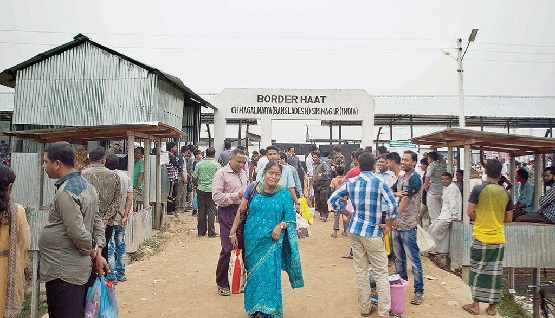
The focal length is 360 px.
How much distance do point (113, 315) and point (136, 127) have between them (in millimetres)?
4208

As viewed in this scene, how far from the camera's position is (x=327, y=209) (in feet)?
34.6

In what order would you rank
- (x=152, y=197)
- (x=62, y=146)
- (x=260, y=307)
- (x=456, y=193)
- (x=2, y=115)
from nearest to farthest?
(x=62, y=146), (x=260, y=307), (x=456, y=193), (x=152, y=197), (x=2, y=115)

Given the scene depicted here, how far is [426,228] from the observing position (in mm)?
8922

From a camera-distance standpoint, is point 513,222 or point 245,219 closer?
point 245,219

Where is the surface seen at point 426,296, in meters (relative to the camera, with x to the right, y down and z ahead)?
(2.12, 1.96, 5.11)

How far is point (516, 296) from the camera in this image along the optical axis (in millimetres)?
8078

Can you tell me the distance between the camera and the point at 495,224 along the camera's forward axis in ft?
14.7

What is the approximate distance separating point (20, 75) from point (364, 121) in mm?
11552

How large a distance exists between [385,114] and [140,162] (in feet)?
39.9

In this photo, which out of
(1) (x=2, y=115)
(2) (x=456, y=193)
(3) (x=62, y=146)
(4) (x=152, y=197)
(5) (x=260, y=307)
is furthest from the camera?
(1) (x=2, y=115)

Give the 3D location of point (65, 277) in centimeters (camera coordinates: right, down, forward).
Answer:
(-163, 91, 276)

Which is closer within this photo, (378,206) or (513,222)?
(378,206)

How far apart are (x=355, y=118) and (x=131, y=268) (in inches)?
407

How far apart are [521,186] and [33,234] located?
1059cm

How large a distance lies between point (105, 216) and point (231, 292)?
1.94m

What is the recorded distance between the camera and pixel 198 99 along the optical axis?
1327 centimetres

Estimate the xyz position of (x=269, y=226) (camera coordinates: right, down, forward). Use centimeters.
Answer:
(-9, 73, 387)

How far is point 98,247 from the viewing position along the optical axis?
3047 mm

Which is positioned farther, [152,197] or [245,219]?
[152,197]

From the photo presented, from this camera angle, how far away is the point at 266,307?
12.3ft

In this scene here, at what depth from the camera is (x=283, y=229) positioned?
3.93m

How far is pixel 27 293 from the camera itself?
7.82 meters
